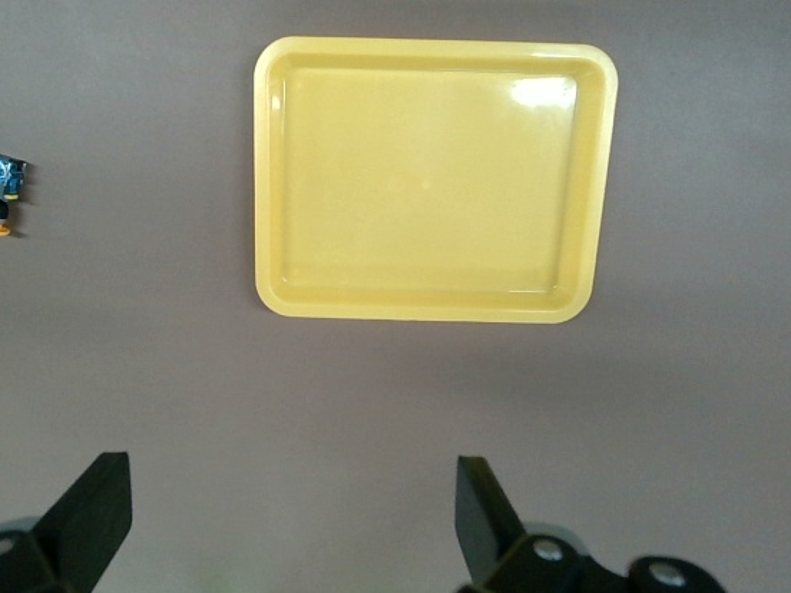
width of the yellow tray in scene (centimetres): 33.4
